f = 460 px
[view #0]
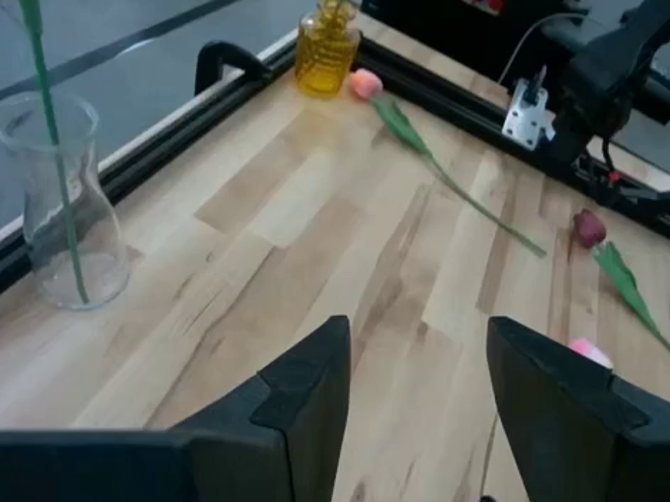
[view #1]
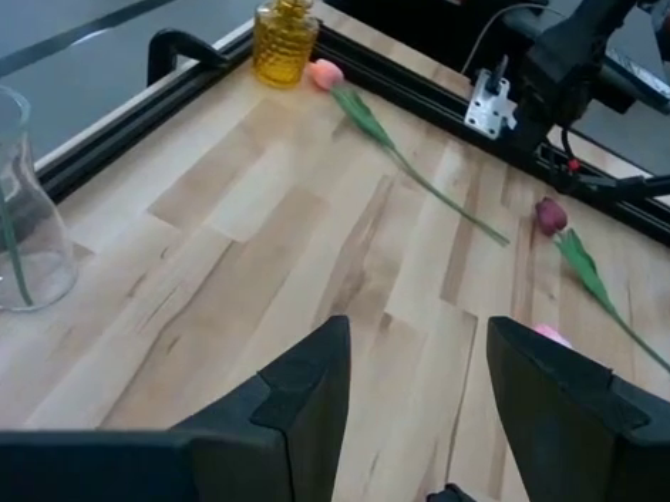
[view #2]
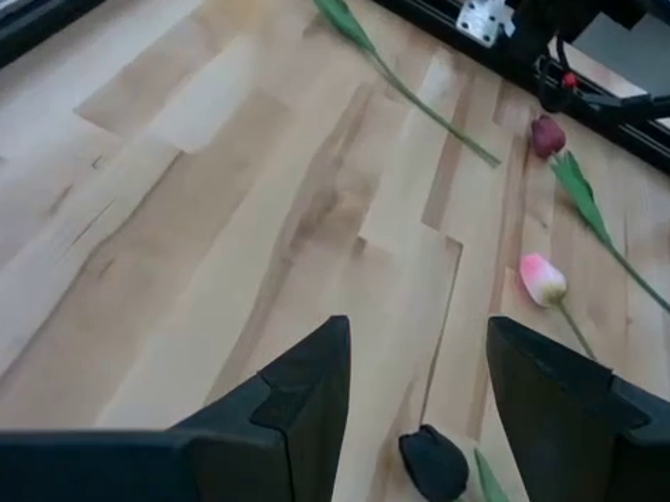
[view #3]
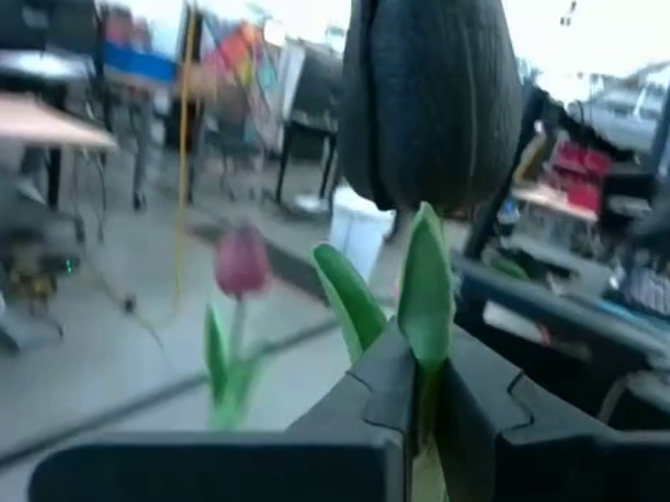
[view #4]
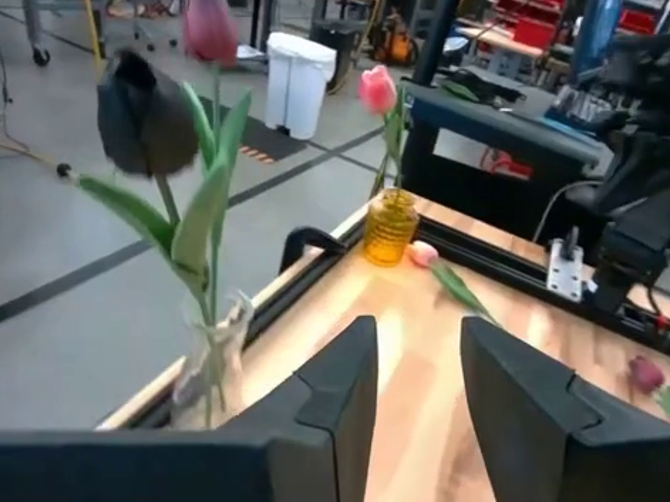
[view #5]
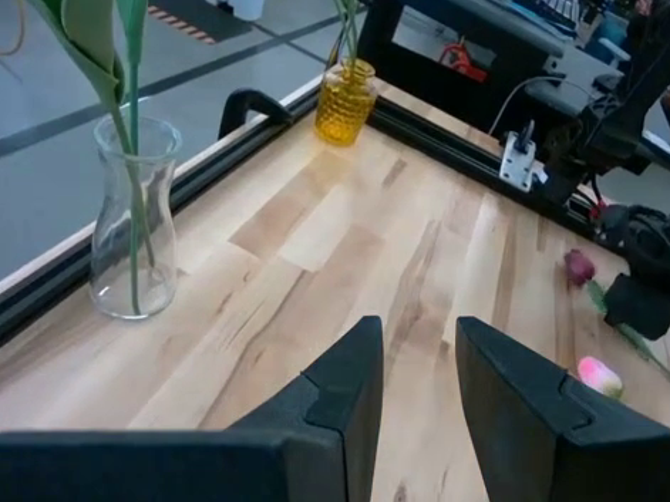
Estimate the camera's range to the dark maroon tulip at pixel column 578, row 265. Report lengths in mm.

561 mm.

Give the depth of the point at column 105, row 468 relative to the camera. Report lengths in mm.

About 37 mm from the camera.

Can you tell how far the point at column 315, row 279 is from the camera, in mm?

That's 431 mm.

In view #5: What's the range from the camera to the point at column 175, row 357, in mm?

I'd say 340 mm.

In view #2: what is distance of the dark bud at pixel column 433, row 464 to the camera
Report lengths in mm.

Somewhere near 256 mm.

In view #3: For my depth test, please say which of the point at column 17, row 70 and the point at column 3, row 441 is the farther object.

The point at column 17, row 70 is further away.

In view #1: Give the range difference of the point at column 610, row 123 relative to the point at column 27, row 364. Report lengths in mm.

Close to 2610 mm.

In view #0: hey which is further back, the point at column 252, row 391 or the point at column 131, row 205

The point at column 131, row 205, by depth.

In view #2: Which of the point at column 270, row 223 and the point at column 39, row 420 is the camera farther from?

The farther one is the point at column 270, row 223.

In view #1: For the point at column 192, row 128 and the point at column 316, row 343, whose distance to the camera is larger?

It's the point at column 192, row 128.

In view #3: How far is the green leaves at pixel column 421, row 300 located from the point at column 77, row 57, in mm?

~3175 mm

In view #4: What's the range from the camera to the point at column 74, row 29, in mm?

I'd say 4343 mm.

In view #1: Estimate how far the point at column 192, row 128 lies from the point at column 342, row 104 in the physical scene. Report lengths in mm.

Around 181 mm.

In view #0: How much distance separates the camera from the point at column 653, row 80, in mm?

767 mm.

